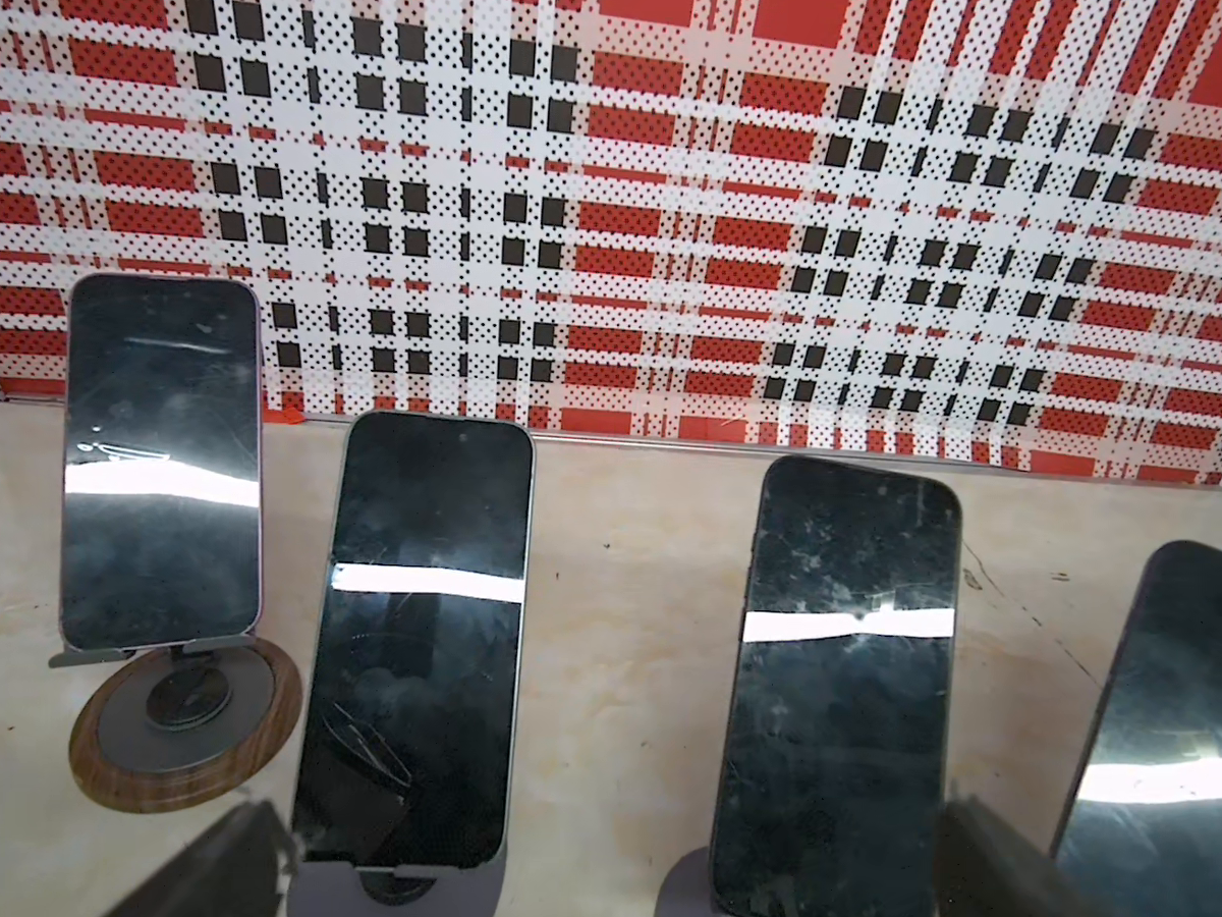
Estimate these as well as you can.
Do you know how wide the scratched phone at [411, 714] is? Report lengths in millimeters. Tell me briefly.
Just about 69 millimeters.
